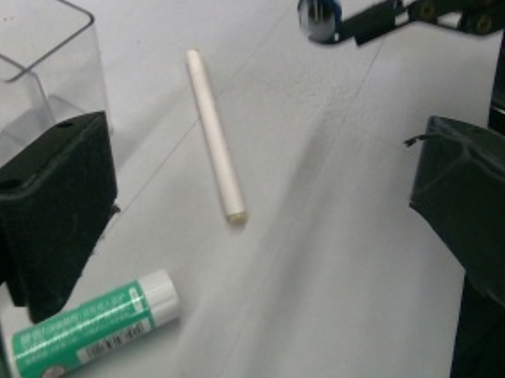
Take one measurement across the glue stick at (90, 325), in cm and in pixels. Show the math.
Real size ≈ 2.4 cm
Edge pixels: (81, 305), (103, 354)
Size in the image = √((103 − 81)² + (354 − 305)²) = 54 px
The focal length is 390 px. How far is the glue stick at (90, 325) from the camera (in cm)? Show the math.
Distance = focal length × real size ÷ size in the image = 390 × 2.4 ÷ 54 = 17.3 cm
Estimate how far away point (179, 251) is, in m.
0.219
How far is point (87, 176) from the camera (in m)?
0.089
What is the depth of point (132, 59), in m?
0.297
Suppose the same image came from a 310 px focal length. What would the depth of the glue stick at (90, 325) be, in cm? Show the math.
Distance = focal length × real size ÷ size in the image = 310 × 2.4 ÷ 54 = 13.8 cm
